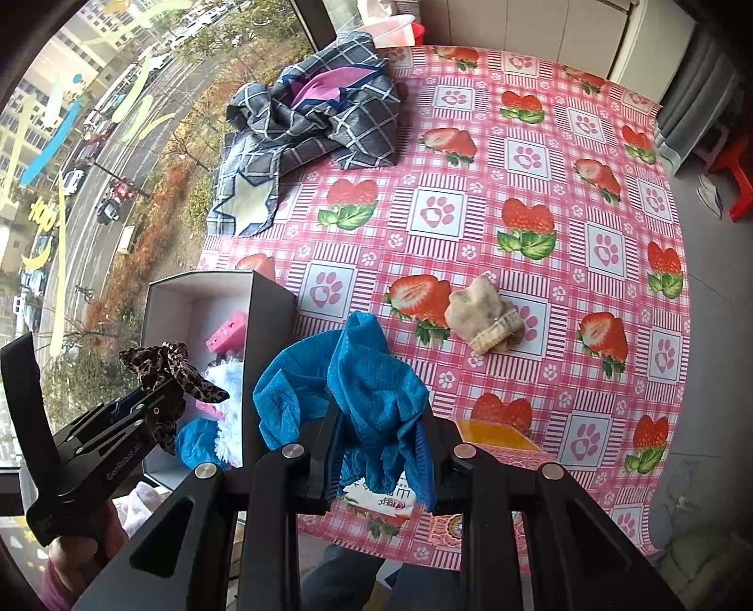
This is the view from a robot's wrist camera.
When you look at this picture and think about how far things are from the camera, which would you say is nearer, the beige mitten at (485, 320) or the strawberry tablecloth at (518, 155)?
the beige mitten
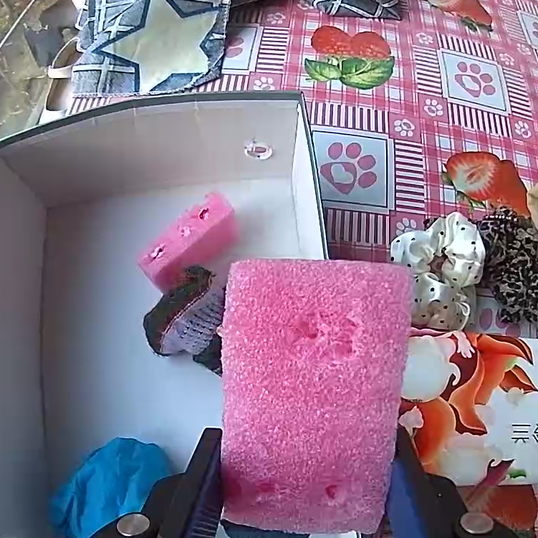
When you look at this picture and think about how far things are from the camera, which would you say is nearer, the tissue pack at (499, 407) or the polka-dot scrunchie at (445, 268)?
the tissue pack
